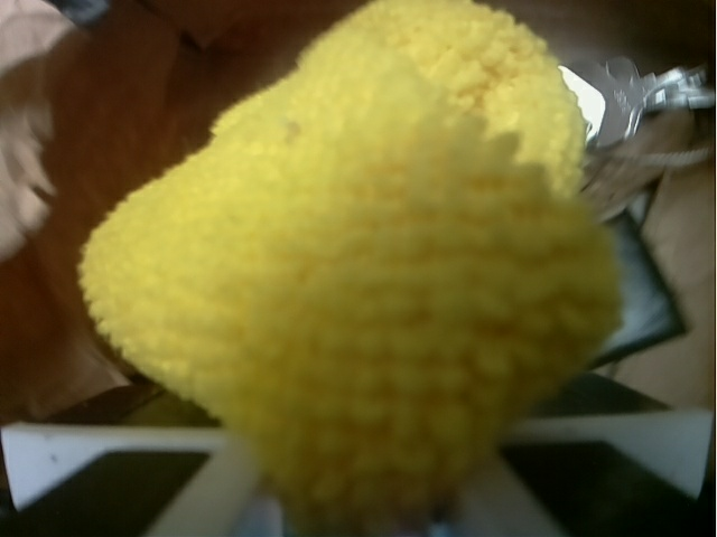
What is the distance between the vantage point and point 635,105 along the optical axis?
12.4cm

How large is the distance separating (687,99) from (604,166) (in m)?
0.041

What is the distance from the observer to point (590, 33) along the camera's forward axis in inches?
4.96

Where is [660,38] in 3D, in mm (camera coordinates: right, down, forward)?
(118, -87, 118)

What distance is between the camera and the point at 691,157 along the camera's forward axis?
118 millimetres

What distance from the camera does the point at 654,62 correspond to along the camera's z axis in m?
0.121

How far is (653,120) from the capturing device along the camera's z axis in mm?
122

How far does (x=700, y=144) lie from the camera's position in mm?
118

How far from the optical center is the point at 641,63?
0.123 m

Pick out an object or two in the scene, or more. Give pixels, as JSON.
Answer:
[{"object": "yellow cloth", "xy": [359, 269]}]

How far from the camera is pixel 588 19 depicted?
0.125 meters

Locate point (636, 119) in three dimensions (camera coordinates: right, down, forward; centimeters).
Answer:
(10.8, -5.6, 12.4)
